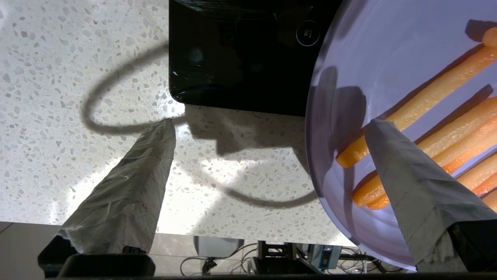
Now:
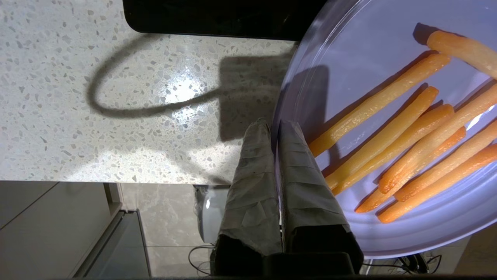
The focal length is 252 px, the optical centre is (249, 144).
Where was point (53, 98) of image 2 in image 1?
[88, 153]
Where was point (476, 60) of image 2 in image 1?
out of view
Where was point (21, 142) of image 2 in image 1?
[51, 190]
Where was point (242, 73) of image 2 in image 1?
[274, 143]
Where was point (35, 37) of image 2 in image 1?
[78, 99]
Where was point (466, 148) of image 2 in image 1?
hidden
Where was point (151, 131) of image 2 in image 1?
[179, 188]
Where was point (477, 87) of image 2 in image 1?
out of view
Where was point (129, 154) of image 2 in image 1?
hidden
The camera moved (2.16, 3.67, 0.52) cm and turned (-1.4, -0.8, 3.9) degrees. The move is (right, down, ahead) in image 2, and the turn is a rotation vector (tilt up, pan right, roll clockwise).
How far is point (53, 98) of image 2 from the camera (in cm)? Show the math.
In image 1: (88, 153)
Lens distortion: small
Without the rotation = (88, 153) rotated by (1.4, 0.8, -3.9) degrees = (94, 157)
Shift in y = 157 - 98 = 59 px
Pixels from centre = 157 - 144 = 13 px
Depth = (focal length · move down - pixels from centre · move ahead) / shift = (252 · 3.67 - 13 · 0.52) / 59 = (924.84 - 6.76) / 59 = 918.08 / 59 = 15.6 cm
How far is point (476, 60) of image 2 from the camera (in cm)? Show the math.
In image 1: out of view, so can't triangulate
Estimated depth ≈ 13.6 cm
